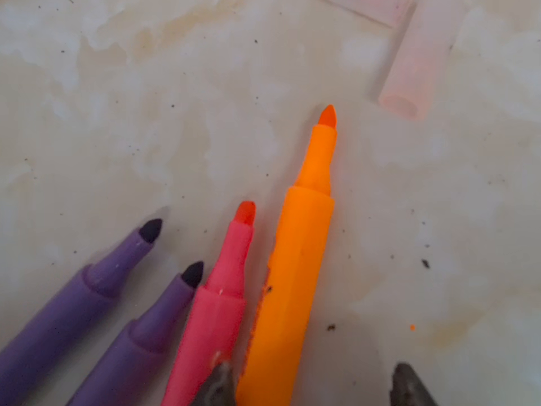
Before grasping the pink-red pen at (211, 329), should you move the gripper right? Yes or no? no
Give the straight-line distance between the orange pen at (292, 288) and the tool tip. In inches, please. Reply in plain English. The distance separating the orange pen at (292, 288) from the fingertips is 1 inch.
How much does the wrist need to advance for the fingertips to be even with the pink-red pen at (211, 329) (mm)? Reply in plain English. The axial distance from the jaws to the pink-red pen at (211, 329) is 14 millimetres.
